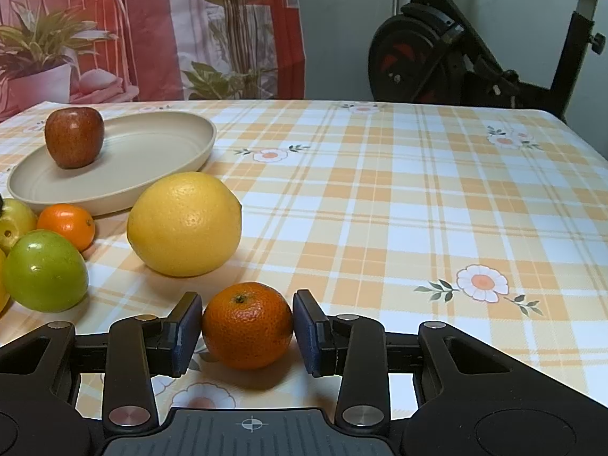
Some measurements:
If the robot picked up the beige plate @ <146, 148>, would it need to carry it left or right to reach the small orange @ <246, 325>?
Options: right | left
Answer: right
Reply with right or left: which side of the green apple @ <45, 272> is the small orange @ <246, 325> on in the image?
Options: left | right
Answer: right
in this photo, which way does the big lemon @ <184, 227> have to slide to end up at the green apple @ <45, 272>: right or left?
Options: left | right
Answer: left
